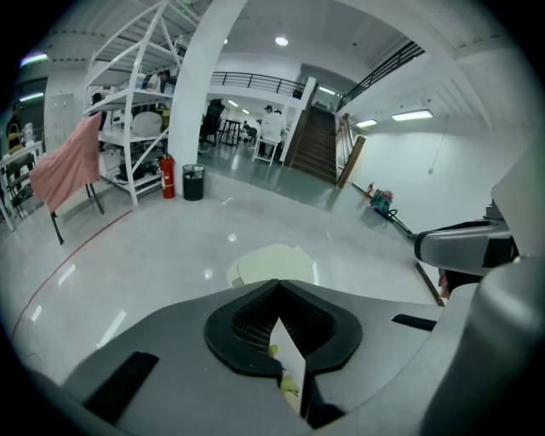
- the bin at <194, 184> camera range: 1.14 m
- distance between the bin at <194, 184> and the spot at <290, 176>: 1.43 m
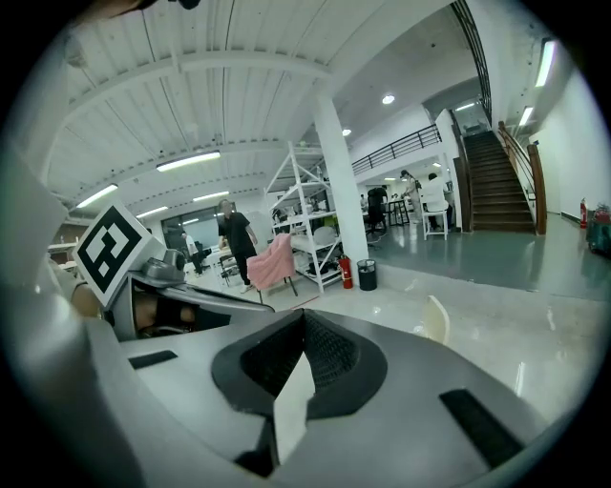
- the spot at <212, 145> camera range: 2.19 m
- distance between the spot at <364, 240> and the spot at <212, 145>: 3.17 m
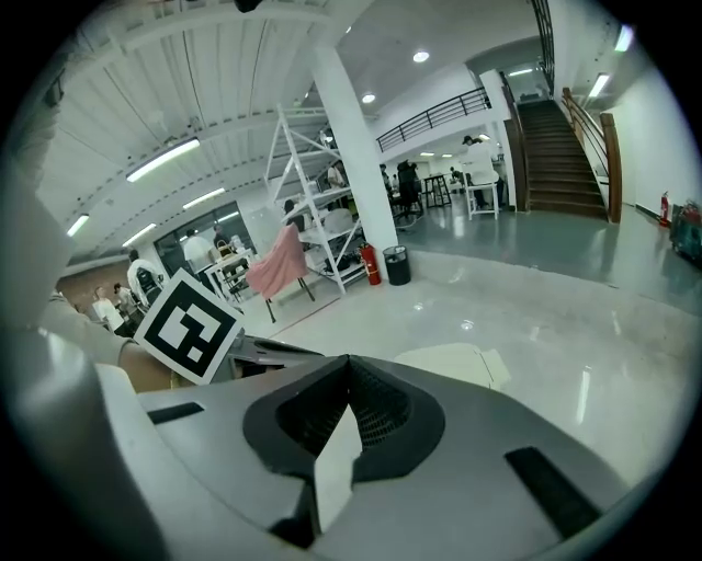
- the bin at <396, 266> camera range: 1.49 m
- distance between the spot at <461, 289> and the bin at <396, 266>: 0.59 m
